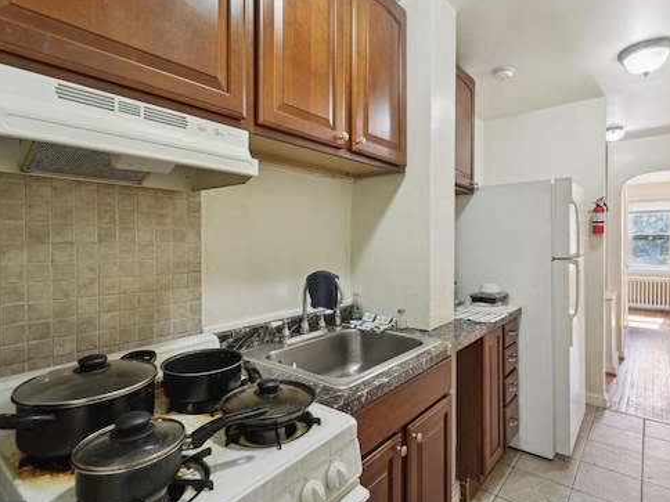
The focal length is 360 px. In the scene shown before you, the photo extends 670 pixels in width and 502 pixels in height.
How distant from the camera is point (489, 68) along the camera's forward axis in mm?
2289

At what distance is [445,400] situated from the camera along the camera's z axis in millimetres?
1478

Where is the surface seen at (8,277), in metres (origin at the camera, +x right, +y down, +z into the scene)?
(-0.82, 0.06, 1.02)

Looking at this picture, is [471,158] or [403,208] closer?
[403,208]

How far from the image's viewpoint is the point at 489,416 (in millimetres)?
1862

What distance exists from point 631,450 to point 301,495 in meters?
2.54

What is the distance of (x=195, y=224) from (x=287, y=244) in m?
0.45

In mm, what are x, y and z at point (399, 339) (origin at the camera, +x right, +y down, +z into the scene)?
(298, 393, 1595)

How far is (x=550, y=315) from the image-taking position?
2.05 metres

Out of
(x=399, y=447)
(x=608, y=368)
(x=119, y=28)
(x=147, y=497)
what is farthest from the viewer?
(x=608, y=368)

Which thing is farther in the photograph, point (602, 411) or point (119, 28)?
point (602, 411)

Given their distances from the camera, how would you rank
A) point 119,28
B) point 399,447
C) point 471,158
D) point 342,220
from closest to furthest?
point 119,28 < point 399,447 < point 342,220 < point 471,158

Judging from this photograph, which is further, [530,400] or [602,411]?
[602,411]

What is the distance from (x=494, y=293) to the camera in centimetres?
218

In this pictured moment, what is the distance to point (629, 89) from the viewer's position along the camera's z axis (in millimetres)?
2498

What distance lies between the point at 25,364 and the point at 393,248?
4.45 feet

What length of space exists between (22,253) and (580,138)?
11.4ft

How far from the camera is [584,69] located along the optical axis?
7.35 feet

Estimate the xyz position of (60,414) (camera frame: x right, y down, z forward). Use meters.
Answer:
(-0.52, 0.31, 0.76)

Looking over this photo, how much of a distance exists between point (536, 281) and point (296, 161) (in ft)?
5.26

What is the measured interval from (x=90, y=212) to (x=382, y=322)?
3.95ft

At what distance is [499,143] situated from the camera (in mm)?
3196

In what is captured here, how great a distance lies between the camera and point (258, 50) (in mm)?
1140
